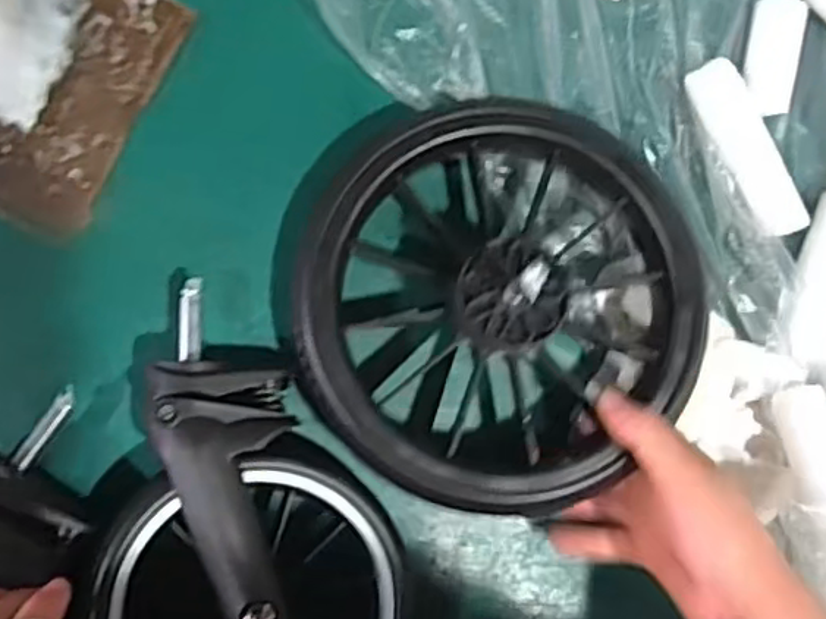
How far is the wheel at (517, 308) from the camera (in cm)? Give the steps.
Edge pixels: (273, 308), (710, 308)
True size ≈ 24.5 cm
Apparent size = 710 - 273 = 437 px
Focal length ≈ 870 px
Distance from the camera = focal length · true size / apparent size = 870 · 24.5 / 437 = 48.8 cm
